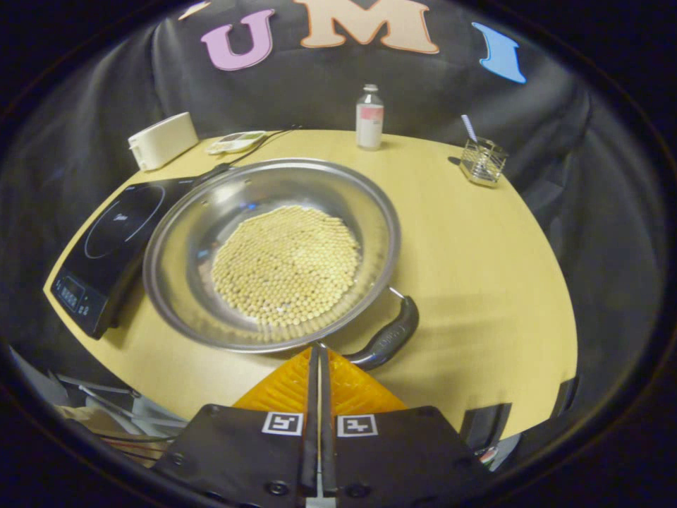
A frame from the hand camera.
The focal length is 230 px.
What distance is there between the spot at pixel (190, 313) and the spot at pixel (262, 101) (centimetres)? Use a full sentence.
The direct distance between the spot at pixel (190, 313) and the spot at pixel (262, 101) works out to 70 centimetres.
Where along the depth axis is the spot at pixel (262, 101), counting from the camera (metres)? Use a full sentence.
The camera sees the spot at pixel (262, 101) at a depth of 0.52 metres.
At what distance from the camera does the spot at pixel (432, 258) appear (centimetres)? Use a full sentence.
The spot at pixel (432, 258) appears at a camera distance of 27 centimetres.
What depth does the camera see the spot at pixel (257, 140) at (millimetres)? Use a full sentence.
The spot at pixel (257, 140) sits 529 millimetres from the camera.
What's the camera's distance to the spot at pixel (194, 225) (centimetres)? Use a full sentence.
The depth of the spot at pixel (194, 225) is 24 centimetres.
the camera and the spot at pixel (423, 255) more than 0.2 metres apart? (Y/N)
Y
